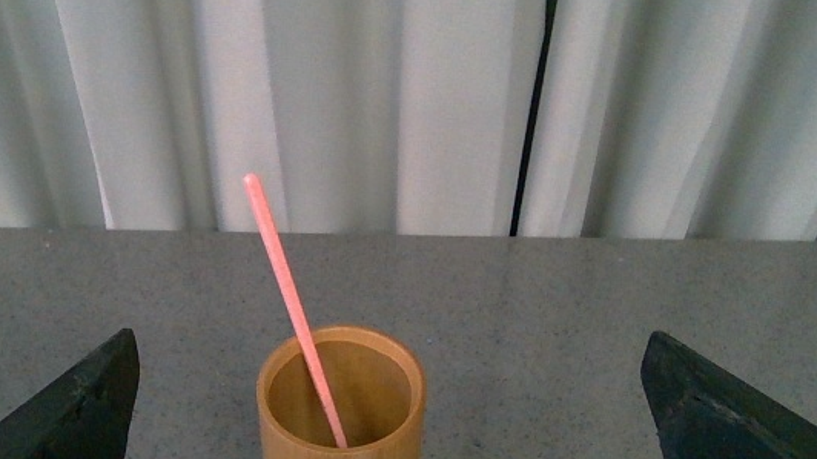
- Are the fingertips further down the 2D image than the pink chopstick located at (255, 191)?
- yes
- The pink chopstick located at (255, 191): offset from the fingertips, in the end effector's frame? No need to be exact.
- 4 cm left; 7 cm down; 19 cm forward
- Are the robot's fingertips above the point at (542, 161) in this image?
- no
